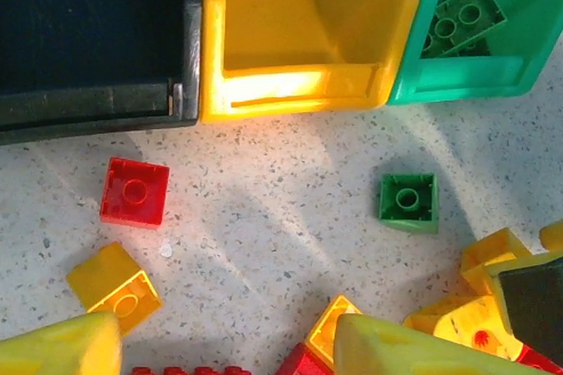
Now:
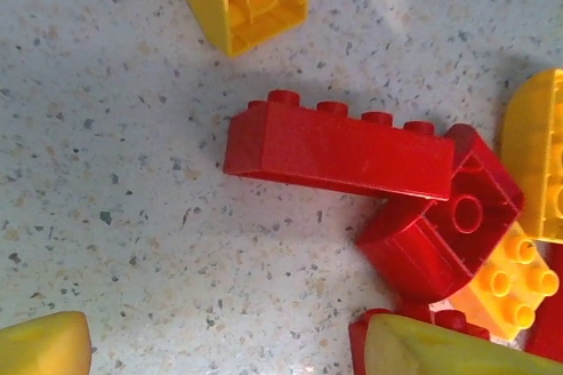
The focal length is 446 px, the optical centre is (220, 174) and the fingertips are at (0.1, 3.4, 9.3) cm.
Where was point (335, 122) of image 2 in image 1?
out of view
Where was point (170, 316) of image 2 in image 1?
out of view
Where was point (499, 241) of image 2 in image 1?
out of view
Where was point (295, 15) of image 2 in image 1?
[154, 305]
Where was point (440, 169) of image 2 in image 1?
out of view
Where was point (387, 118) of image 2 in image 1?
[213, 373]
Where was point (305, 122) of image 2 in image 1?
out of view
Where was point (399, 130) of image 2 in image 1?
out of view
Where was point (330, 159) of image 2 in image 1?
out of view
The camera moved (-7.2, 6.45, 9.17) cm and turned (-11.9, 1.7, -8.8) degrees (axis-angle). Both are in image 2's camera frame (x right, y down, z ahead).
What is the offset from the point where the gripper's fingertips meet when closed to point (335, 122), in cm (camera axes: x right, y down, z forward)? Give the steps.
Match in image 1: out of view, so can't triangulate
Estimated depth ≈ 12.4 cm
Right of the camera = (x − centre x) × depth / focal length = (335 − 220) × 12.4 / 446 = 3.2 cm
Down from the camera = (y − centre y) × depth / focal length = (122 − 174) × 12.4 / 446 = -1.4 cm
From the fingertips = (right, down, depth) − fingertips = (3.2, -1.4, 12.4) − (0.1, 3.4, 9.3) = (3.1, -4.8, 3.1) cm
If I closed now, would that point be between the fingertips? no
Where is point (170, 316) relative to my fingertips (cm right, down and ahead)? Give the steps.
Match in image 1: out of view, so can't triangulate
Estimated depth ≈ 14.0 cm
Right of the camera = (x − centre x) × depth / focal length = (170 − 220) × 14.0 / 446 = -1.6 cm
Down from the camera = (y − centre y) × depth / focal length = (316 − 174) × 14.0 / 446 = 4.5 cm
From the fingertips = (right, down, depth) − fingertips = (-1.6, 4.5, 14.0) − (0.1, 3.4, 9.3) = (-1.7, 1.1, 4.7) cm
If I closed now, would that point be between the fingertips? no
